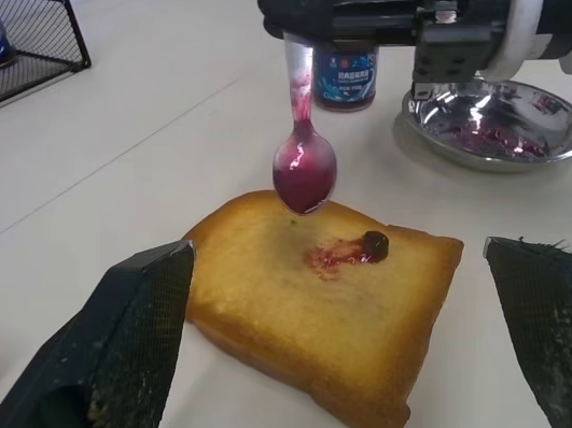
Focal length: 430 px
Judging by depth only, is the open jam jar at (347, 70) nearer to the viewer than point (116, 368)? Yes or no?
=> no
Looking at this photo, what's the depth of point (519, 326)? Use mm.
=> ~85 millimetres
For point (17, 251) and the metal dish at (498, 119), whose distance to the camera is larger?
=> the metal dish at (498, 119)
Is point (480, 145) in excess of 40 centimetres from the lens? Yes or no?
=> no
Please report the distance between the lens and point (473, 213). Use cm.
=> ~27.2 centimetres
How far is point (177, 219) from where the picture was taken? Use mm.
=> ~280 millimetres
